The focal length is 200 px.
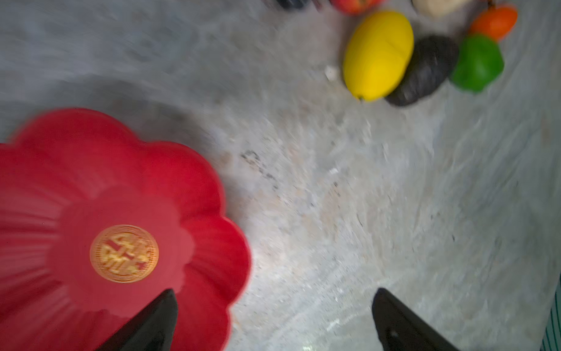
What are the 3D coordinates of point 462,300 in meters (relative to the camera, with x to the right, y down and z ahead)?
(0.309, 0.199, 0.354)

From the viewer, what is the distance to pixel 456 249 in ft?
1.108

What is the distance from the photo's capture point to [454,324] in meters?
0.354

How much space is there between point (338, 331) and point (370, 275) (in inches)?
3.48

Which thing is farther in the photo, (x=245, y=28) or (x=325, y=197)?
(x=325, y=197)

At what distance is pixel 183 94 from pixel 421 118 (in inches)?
12.20

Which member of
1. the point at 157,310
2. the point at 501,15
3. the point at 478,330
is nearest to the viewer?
the point at 157,310

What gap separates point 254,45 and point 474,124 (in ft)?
1.121

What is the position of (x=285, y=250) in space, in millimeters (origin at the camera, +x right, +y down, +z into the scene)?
(6, 90, 260)

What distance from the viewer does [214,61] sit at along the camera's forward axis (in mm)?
219

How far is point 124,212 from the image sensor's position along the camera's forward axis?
209mm

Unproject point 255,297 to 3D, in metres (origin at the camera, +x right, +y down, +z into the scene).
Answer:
(-0.033, 0.145, 0.255)

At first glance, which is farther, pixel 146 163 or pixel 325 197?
pixel 325 197

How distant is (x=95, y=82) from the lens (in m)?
0.193

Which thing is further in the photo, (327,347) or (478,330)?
(478,330)

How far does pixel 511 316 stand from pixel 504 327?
2.3cm

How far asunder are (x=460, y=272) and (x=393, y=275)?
0.442ft

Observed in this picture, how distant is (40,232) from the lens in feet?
0.612

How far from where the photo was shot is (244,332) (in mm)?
256

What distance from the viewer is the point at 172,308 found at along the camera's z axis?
87mm

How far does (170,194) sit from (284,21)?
21.9cm

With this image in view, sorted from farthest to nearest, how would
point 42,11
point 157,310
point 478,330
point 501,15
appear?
point 478,330, point 501,15, point 42,11, point 157,310

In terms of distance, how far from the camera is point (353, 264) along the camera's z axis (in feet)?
0.946
